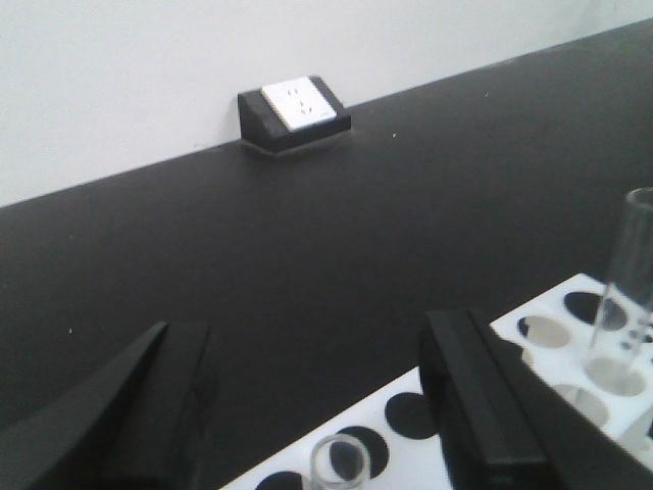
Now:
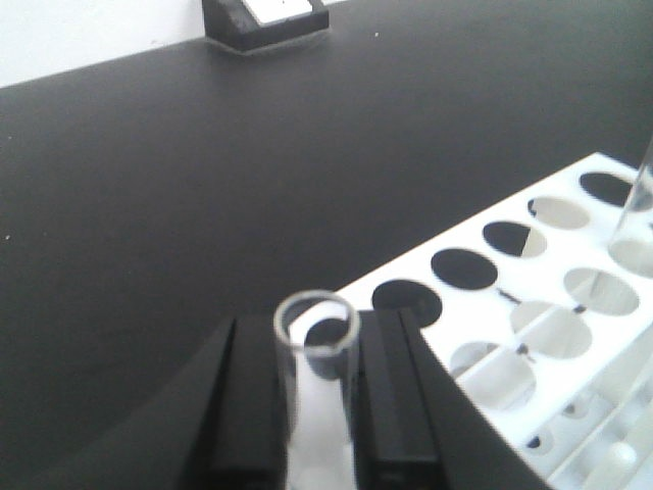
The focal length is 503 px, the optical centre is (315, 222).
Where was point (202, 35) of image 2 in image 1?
[238, 137]
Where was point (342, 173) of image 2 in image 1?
[363, 271]
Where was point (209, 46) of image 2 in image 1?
[245, 148]
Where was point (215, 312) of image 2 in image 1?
[251, 407]
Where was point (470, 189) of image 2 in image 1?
[481, 288]
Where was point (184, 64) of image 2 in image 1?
[221, 166]
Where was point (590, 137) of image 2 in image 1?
[592, 237]
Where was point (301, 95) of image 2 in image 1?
[326, 195]
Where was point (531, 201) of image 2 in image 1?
[521, 319]
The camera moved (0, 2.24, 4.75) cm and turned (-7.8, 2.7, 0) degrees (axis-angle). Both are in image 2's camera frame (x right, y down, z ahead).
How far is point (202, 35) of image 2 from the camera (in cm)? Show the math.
In image 1: (238, 137)
Lens distortion: small
Corrected for the turn = (238, 137) rotated by (7.8, -2.7, 0) degrees = (211, 63)
Disparity in y = 63 − 35 = 28 px
Pixels from centre = 63 − 222 = -159 px
Depth = (focal length × move down − pixels from centre × move ahead) ÷ disparity = (503 × 2.24 − (-159) × 4.75) ÷ 28 = (1126.72 − (-755.25)) ÷ 28 = 1881.97 ÷ 28 = 67.2 cm
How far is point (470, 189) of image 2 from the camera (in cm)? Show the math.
In image 1: (481, 288)
Lens distortion: small
Corrected for the turn = (481, 288) rotated by (7.8, -2.7, 0) degrees = (454, 219)
Disparity in y = 219 − 189 = 30 px
Pixels from centre = 219 − 222 = -3 px
Depth = (focal length × move down − pixels from centre × move ahead) ÷ disparity = (503 × 2.24 − (-3) × 4.75) ÷ 30 = (1126.72 − (-14.25)) ÷ 30 = 1140.97 ÷ 30 = 38.0 cm
